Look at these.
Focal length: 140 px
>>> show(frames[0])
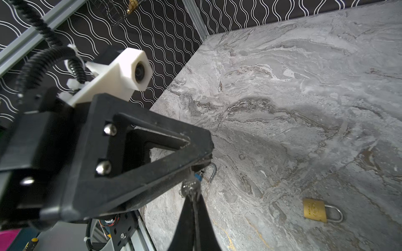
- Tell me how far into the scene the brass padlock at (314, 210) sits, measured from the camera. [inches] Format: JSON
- {"result_in": 7.7}
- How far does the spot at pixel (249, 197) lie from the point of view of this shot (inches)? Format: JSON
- {"result_in": 10.0}
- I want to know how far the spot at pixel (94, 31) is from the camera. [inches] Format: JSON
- {"result_in": 19.4}
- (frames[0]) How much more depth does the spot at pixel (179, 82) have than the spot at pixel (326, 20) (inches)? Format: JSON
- {"result_in": 9.6}
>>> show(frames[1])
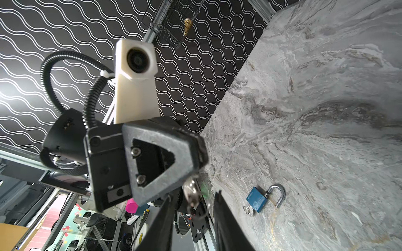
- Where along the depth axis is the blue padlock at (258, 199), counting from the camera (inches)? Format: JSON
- {"result_in": 12.0}
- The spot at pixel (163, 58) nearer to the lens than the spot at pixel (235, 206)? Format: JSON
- {"result": false}
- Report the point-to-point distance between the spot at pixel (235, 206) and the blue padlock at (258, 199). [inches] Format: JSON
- {"result_in": 3.1}
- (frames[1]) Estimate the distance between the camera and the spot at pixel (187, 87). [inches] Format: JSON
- {"result_in": 26.2}
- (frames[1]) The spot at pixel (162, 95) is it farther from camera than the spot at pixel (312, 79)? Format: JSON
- {"result": true}
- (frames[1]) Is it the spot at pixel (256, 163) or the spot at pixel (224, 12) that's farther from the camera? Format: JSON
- {"result": "spot at pixel (224, 12)"}
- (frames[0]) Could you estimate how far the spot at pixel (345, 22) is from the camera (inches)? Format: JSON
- {"result_in": 13.5}
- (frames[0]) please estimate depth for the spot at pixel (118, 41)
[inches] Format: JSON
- {"result_in": 21.6}
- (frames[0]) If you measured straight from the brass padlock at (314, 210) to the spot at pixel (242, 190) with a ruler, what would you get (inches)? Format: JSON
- {"result_in": 4.1}
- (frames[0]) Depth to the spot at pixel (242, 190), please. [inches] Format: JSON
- {"result_in": 10.4}
